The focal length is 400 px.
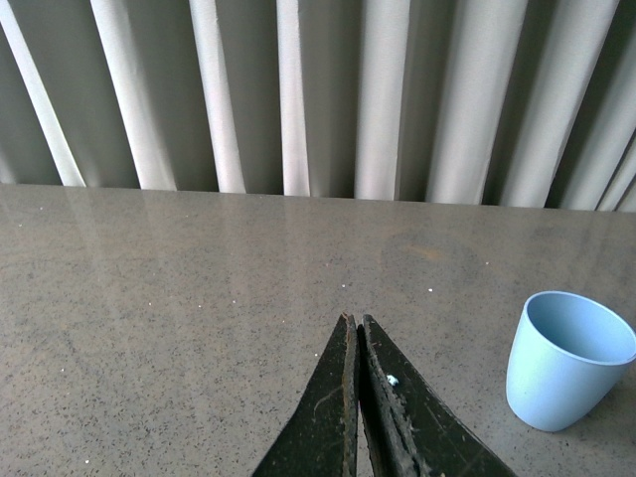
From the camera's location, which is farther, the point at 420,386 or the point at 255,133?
the point at 255,133

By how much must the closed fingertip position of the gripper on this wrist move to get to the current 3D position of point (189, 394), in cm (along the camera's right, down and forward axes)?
(-12.8, 11.7, 26.4)

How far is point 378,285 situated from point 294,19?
1.239 ft

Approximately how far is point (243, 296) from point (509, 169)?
0.506m

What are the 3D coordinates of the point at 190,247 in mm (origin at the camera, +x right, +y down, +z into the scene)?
(-186, 5, 580)

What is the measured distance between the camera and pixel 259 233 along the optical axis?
0.617m

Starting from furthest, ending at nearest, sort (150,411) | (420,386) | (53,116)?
(53,116), (150,411), (420,386)

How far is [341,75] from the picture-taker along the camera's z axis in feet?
2.021

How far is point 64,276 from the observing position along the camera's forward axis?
519 millimetres

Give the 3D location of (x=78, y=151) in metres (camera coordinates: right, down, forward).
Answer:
(-0.430, -0.166, 0.706)

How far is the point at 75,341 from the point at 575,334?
48.8 cm

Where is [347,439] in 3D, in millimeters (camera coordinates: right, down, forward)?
(5, 30, 61)

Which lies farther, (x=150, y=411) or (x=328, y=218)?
(x=328, y=218)

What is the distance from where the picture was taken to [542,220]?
2.166 ft

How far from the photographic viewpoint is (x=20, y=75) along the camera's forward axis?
0.666 meters

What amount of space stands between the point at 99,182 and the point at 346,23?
1.743ft

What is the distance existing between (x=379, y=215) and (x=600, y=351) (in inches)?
15.63

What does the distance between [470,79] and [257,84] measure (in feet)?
1.063

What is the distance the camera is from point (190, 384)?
0.375 m

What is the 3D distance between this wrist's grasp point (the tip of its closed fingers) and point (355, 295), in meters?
0.391

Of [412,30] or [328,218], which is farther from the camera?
[328,218]

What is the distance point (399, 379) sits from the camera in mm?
75

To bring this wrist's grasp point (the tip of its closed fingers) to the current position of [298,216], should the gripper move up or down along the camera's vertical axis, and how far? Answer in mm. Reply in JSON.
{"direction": "up", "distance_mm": 68}

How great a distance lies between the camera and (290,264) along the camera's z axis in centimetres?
54.5

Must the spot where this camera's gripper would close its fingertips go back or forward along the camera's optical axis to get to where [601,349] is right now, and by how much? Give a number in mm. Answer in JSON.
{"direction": "forward", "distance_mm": 218}

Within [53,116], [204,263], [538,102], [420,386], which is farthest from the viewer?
[53,116]

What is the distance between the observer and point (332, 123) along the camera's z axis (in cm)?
65.4
